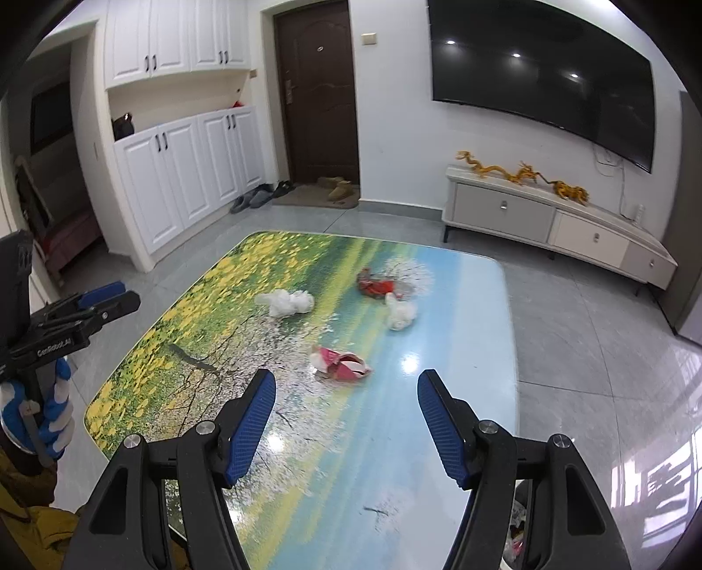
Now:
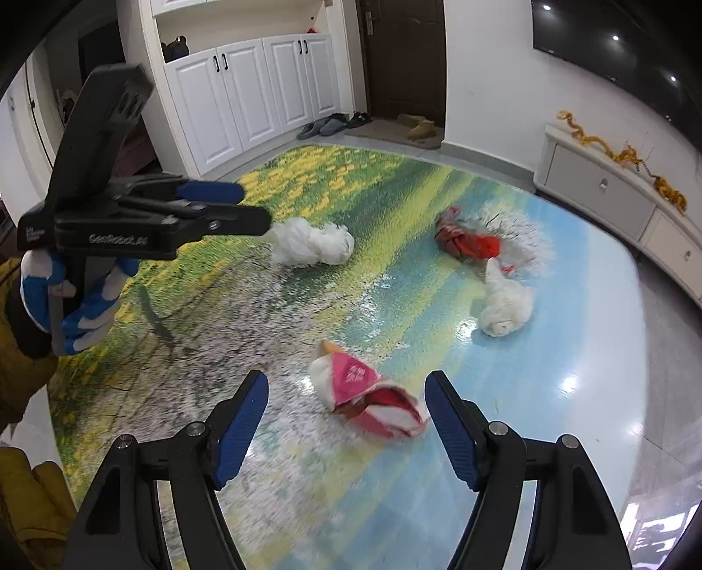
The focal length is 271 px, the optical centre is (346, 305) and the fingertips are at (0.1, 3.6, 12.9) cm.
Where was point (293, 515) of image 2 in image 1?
[319, 431]
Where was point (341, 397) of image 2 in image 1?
[329, 362]
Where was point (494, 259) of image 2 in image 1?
[390, 293]
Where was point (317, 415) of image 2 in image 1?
[317, 382]
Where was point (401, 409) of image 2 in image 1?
[357, 363]
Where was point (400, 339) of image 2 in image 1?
[349, 341]
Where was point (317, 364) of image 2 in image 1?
[313, 355]
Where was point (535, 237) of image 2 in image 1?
[420, 274]
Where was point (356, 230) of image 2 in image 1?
[312, 292]
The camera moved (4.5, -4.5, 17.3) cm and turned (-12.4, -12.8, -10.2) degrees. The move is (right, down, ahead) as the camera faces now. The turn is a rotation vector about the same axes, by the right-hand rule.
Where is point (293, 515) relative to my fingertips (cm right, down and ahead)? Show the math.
Same point in image 1: (319, 431)
Lens distortion: too large to triangulate
Depth by eye ≈ 11.4 cm
Right of the camera ≈ -3.0 cm
Down from the camera ≈ 11.6 cm
Offset = (right, down, depth) - fingertips = (-3.0, 11.6, 11.4) - (0.1, 3.6, 12.9) = (-3.1, 8.0, -1.5) cm
Between the fingers? no
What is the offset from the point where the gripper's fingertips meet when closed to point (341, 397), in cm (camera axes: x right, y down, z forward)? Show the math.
Same point in image 1: (329, 362)
Lens distortion: small
Corrected for the turn = (329, 362) rotated by (12.4, 12.8, 10.2) degrees = (385, 304)
Parallax in y = 304 - 397 = -93 px
Pixels from centre = 304 - 305 = -1 px
Depth = (focal length × move down - pixels from centre × move ahead) / parallax = (271 × (-4.5) - (-1) × 17.3) / (-93) = (-1219.5 - (-17.3)) / (-93) = -1202.2 / (-93) = 12.9 cm
Right of the camera ≈ -0.3 cm
Down from the camera ≈ 4.6 cm
Offset = (right, down, depth) - fingertips = (-0.3, 4.6, 12.9) - (0.1, 3.6, 12.9) = (-0.4, 1.0, 0.0) cm
Between the fingers? yes
